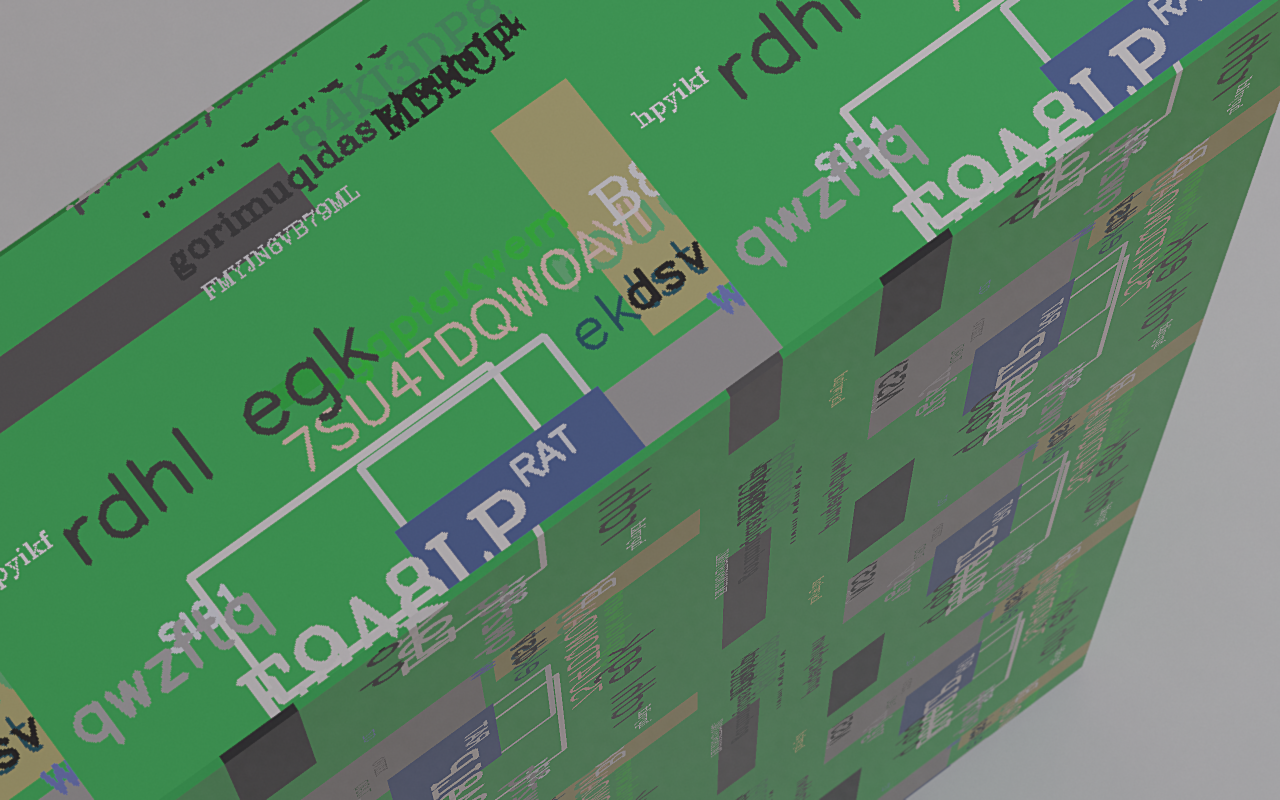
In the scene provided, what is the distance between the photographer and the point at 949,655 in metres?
0.652

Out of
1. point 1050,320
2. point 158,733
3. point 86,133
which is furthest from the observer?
point 86,133

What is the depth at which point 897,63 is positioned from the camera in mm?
457

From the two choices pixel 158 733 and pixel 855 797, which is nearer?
pixel 158 733

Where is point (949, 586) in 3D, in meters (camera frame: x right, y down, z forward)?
(0.042, 0.025, 0.608)

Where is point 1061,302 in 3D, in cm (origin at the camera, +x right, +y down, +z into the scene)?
(4.8, -1.1, 50.9)

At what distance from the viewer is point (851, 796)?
2.294 feet

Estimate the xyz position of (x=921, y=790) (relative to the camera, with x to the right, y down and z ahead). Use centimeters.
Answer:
(4.7, 6.5, 73.9)

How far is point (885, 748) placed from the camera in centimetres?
68.3

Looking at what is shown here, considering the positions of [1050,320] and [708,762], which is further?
[708,762]

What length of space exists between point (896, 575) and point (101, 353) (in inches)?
6.23

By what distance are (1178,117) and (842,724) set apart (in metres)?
0.187

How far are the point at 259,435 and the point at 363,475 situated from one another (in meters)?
0.011

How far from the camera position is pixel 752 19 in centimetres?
45.9

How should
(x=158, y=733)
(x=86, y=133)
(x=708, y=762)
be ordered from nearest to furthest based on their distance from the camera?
(x=158, y=733) < (x=708, y=762) < (x=86, y=133)

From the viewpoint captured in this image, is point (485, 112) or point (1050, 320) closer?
point (485, 112)

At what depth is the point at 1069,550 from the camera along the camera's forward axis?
2.118 feet

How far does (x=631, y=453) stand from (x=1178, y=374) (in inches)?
6.40

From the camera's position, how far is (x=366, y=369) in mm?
448

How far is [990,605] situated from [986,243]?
0.600 feet

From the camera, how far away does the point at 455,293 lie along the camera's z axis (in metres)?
0.450

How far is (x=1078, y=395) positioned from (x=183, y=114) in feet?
0.856

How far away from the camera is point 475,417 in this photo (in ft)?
1.463
